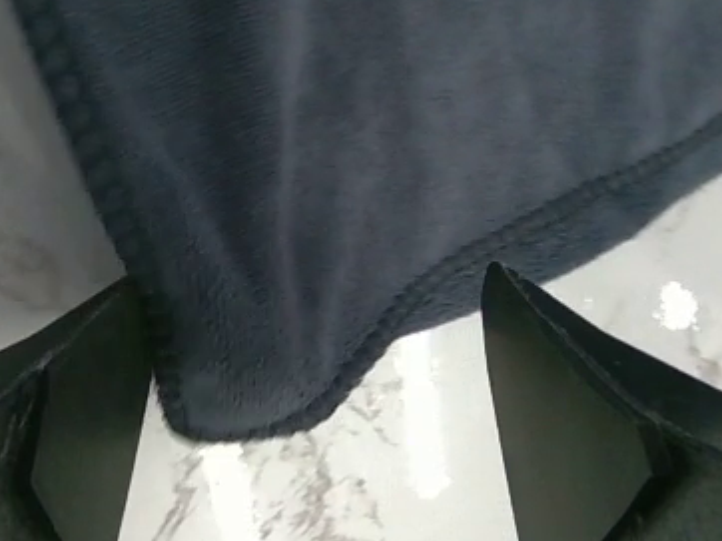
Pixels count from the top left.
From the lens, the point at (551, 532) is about 11.1 centimetres away.
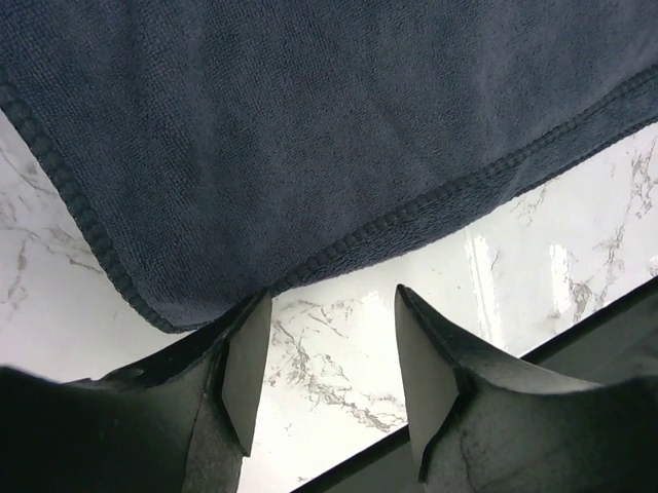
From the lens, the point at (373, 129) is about 14.9 centimetres away.
